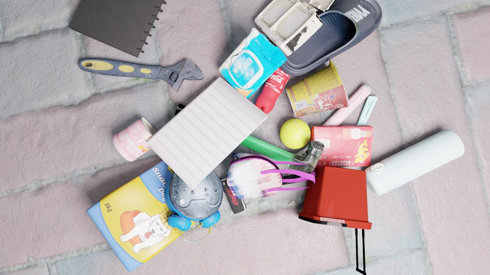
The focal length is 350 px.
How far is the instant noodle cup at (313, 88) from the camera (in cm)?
74.4
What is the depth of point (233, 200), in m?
0.753
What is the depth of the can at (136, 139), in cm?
74.9
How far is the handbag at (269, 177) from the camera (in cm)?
71.0
